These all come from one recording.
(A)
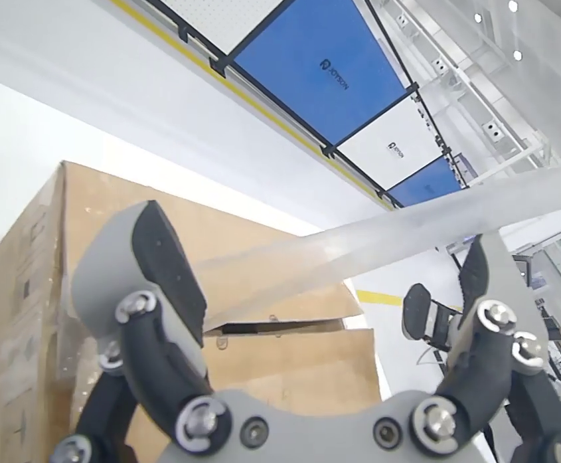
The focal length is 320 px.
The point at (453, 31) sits 21 feet from the camera.
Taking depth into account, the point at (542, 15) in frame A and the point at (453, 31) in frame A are 6 feet apart.
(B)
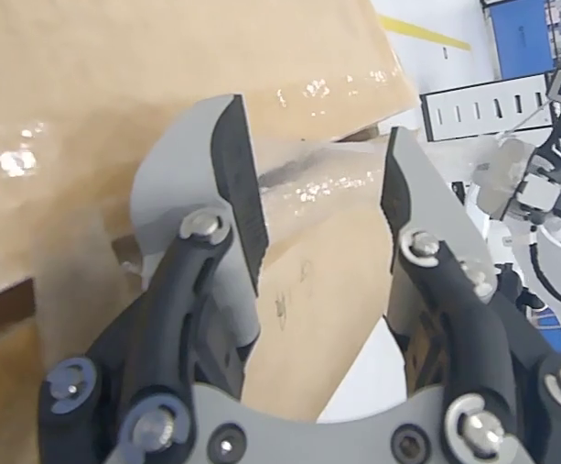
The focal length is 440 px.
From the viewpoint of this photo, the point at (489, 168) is 1 foot away.
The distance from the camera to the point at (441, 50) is 12 feet.
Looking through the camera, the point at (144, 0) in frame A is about 6 feet away.
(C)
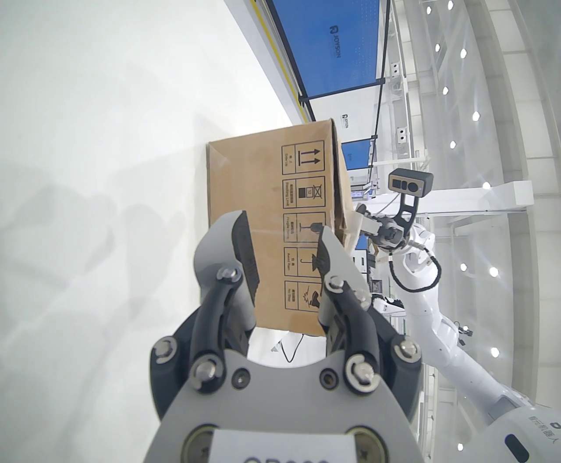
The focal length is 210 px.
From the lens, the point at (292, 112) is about 9 feet away.
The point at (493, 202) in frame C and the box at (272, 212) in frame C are 22 feet apart.
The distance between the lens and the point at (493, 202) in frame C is 15 feet.
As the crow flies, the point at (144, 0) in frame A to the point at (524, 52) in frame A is 24 feet.
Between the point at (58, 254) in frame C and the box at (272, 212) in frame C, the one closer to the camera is the point at (58, 254) in frame C.
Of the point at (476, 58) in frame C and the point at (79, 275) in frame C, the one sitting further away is the point at (476, 58) in frame C.
